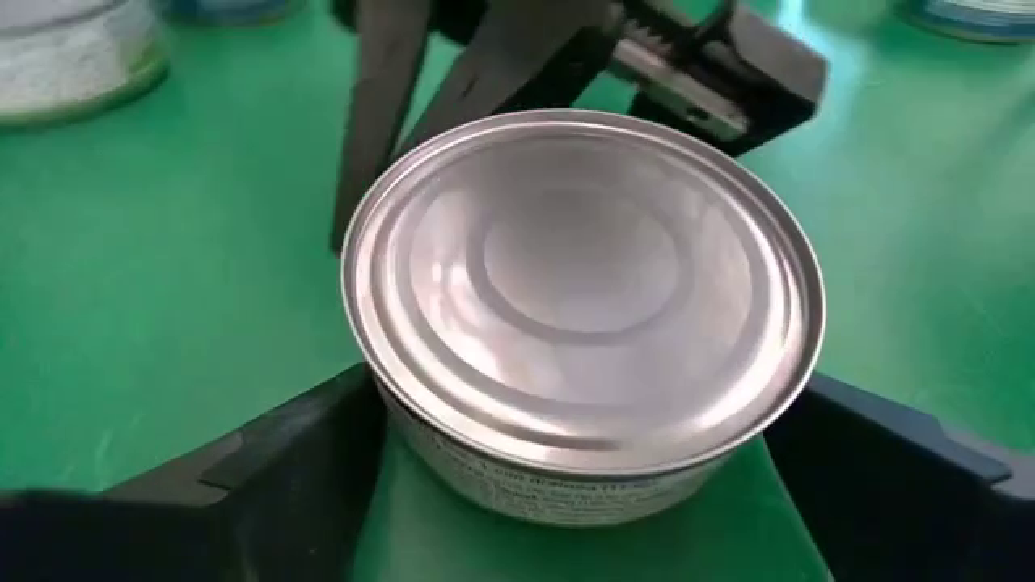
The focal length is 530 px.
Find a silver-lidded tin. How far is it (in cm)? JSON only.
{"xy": [584, 283], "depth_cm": 8.7}
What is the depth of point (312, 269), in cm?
14.8
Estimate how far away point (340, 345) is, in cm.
12.8
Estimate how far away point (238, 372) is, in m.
0.122
